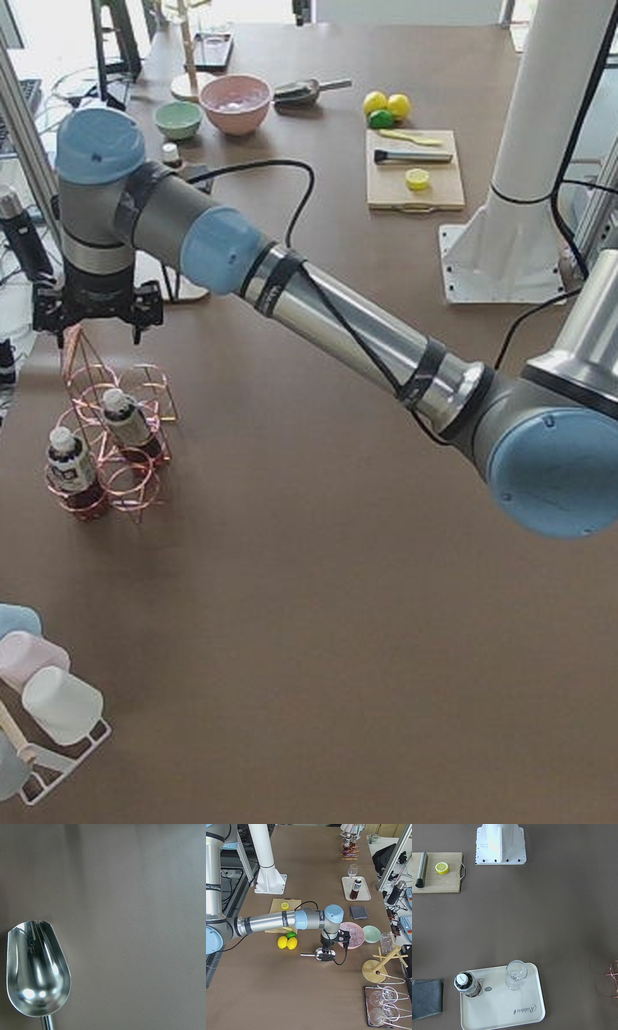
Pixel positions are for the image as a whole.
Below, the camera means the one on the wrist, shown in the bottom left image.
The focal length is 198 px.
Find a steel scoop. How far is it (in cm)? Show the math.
Location: (37, 969)
Opposite edges: (38, 921), (38, 1016)
Apparent size = 1016 - 921 = 95 px
Physical size ≈ 14.6 cm
Distance = focal length · physical size / apparent size = 198 · 14.6 / 95 = 30.4 cm
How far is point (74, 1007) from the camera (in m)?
0.350
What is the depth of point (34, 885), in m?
0.335
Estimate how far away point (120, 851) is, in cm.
34.7
